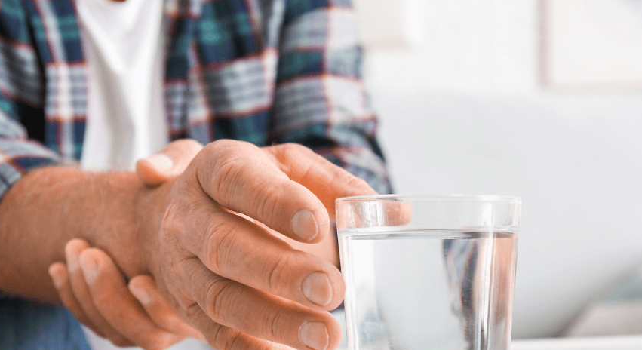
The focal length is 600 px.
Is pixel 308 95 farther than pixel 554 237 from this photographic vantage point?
No

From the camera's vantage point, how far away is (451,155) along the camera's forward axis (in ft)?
4.74

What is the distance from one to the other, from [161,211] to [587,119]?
1.33 metres

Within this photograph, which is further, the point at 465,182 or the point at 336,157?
the point at 465,182

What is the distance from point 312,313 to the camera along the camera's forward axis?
0.29 meters

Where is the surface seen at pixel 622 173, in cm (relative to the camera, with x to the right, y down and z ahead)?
(75, 0, 146)

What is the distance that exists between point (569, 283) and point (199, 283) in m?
1.21

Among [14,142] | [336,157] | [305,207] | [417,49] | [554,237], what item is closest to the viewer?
[305,207]

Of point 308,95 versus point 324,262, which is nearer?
point 324,262

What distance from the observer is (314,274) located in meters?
0.27

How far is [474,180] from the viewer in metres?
1.44

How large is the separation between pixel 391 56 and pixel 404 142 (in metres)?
0.31

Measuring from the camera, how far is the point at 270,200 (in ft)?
0.93

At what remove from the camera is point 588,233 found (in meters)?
1.38

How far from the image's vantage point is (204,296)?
34 cm

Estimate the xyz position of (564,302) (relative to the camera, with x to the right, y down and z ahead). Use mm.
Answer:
(558, 293, 1343)

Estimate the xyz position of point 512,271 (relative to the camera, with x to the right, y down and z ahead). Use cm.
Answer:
(9, 5, 29)

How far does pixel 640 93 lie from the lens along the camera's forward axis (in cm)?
156

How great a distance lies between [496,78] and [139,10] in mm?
972

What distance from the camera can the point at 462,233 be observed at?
26cm

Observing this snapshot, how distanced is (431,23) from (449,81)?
0.16 meters

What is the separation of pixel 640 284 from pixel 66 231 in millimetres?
1074

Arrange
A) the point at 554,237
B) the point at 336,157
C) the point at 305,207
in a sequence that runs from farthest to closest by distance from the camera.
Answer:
the point at 554,237 → the point at 336,157 → the point at 305,207
